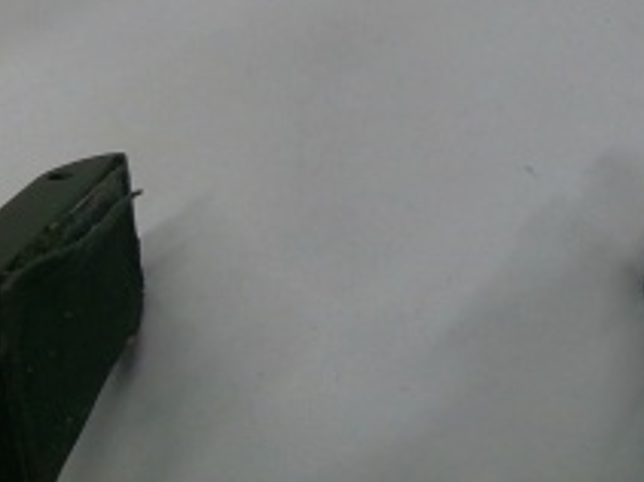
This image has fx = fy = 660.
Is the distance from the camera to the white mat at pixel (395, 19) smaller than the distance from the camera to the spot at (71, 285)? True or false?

False.

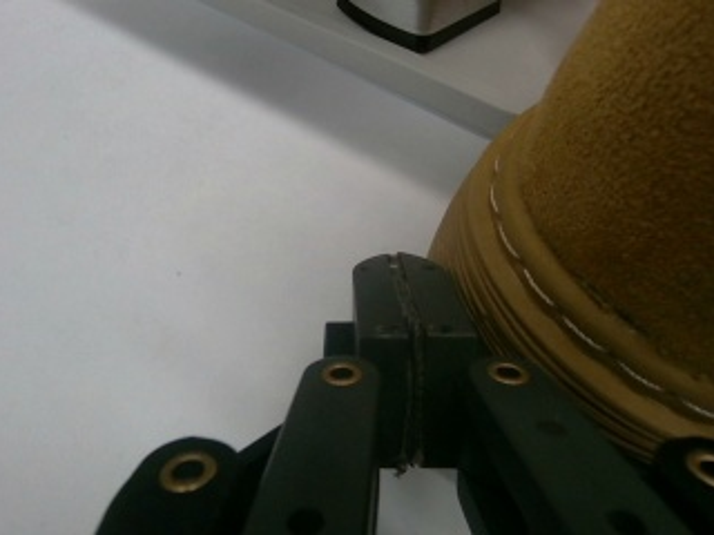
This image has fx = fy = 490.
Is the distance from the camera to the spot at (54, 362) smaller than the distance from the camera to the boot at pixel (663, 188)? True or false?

False.

